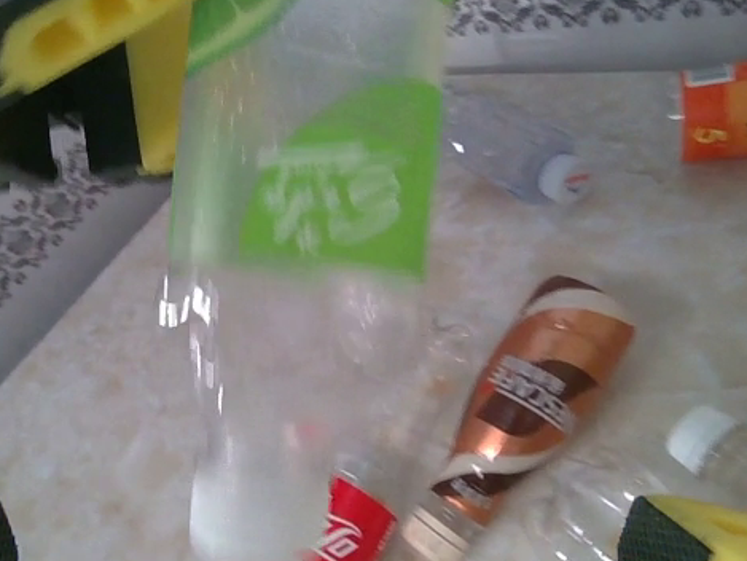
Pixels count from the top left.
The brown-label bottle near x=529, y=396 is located 244 mm from the end effector's fingertips.
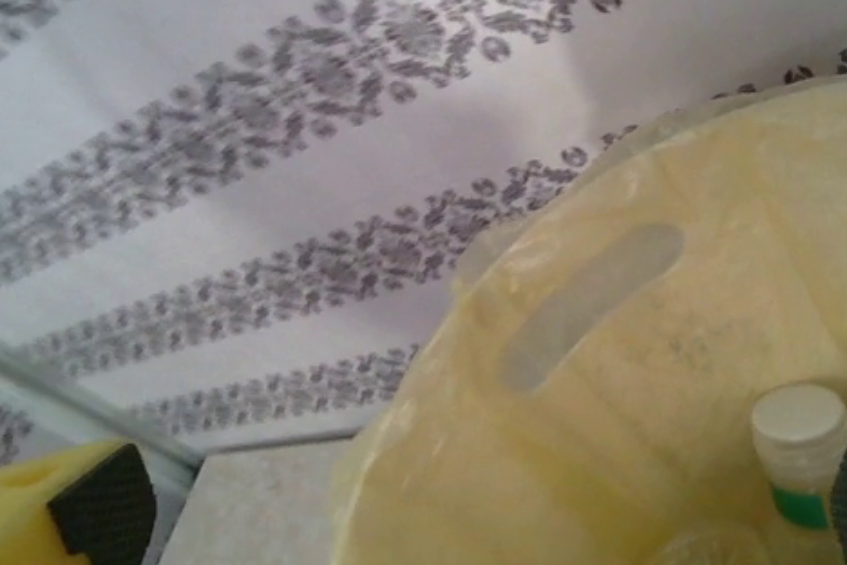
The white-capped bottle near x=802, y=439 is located 253 mm from the end effector's fingertips.
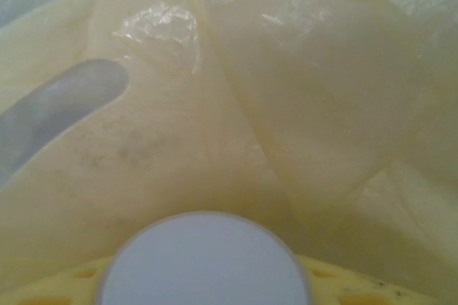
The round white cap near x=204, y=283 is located 26 mm from the end effector's fingertips.
